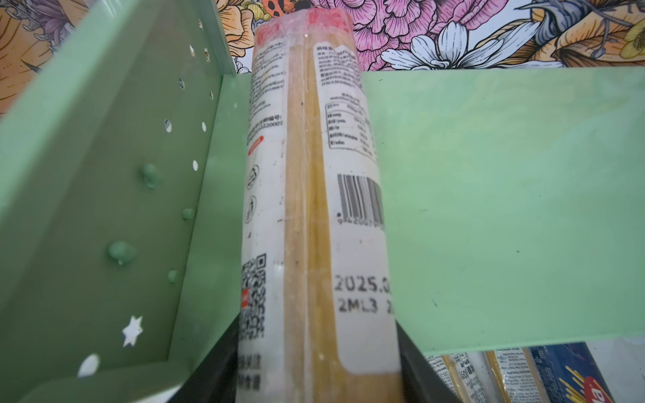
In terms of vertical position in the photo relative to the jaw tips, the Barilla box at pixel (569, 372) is further down.
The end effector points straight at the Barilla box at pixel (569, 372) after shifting 0.34 meters right and 0.24 meters down.
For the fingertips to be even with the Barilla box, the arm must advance 0.10 meters.
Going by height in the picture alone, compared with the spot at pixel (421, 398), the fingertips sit higher.
